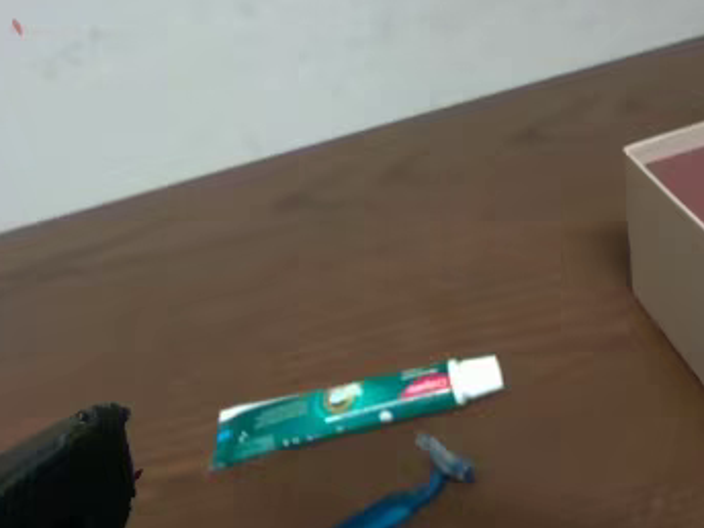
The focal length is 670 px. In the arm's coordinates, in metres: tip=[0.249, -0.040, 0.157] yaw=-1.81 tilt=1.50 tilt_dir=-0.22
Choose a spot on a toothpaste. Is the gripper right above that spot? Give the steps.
Toothpaste: at (273, 424)
Going straight down, the gripper lands: below the picture
Gap right in the picture: about -0.109 m
Gap up in the picture: about 0.157 m
Picture right, in the arm's axes = (cos(yaw), sin(yaw)) = (cos(-1.81), sin(-1.81)) = (-0.237, -0.972)
Picture up, in the arm's axes = (-sin(yaw), cos(yaw)) = (0.972, -0.237)
Move = gap right * picture right + gap up * picture up = -0.109 * (-0.237, -0.972) + 0.157 * (0.972, -0.237) = (0.178, 0.069) m
Goal = tip + move = (0.249, -0.040) + (0.178, 0.069) = (0.427, 0.029) m
Distance to move = sqrt(0.178^2 + 0.069^2) = 0.191 m
Lined up (within 0.02 m)? 0.191 >= 0.02, so no
